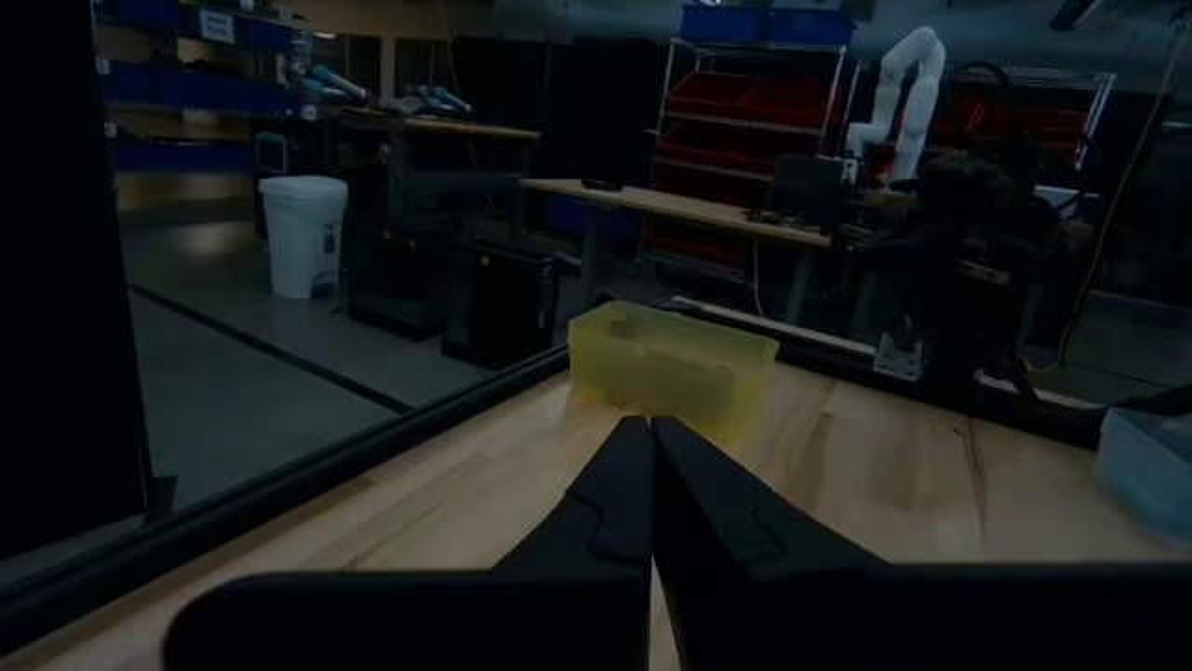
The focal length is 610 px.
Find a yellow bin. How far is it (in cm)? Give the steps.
Location: (660, 362)
Endpoints: (568, 342), (761, 393)
Span in pixels = √((761 - 568)² + (393 - 342)²) = 200 px
Real span ≈ 18.0 cm
Distance = focal length · real span / span in pixels = 610 · 18.0 / 200 = 54.9 cm
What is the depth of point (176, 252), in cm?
371.2
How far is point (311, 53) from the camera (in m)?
3.877
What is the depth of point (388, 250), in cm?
293.7
